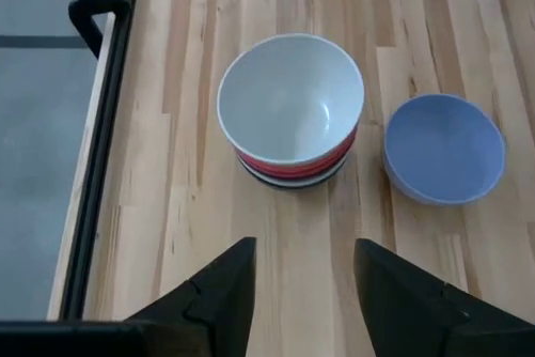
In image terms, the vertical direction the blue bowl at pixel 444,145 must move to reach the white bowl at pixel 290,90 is up.
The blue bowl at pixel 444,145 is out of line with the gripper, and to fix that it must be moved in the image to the left.
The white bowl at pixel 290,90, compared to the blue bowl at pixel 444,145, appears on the left side in the image.
